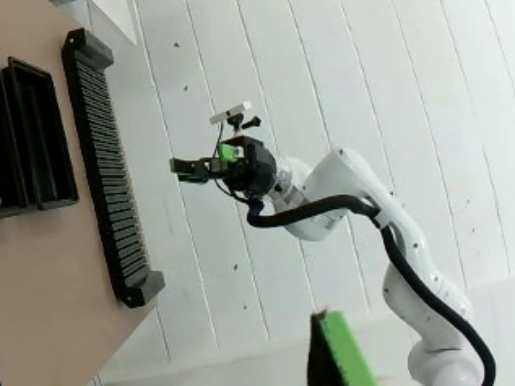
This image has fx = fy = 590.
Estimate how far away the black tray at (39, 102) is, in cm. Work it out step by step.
Physical span ≈ 18.9 cm
Opposite edges: (25, 64), (55, 207)
Span in pixels = √((55 - 25)² + (207 - 64)²) = 146 px
Depth = focal length · physical span / span in pixels = 590 · 18.9 / 146 = 76.4 cm
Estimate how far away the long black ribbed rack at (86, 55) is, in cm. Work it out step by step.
Physical span ≈ 46.8 cm
Opposite edges: (79, 29), (142, 304)
Span in pixels = √((142 - 79)² + (304 - 29)²) = 282 px
Depth = focal length · physical span / span in pixels = 590 · 46.8 / 282 = 97.9 cm
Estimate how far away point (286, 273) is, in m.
2.038
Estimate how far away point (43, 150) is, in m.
0.757
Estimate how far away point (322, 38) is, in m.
2.070
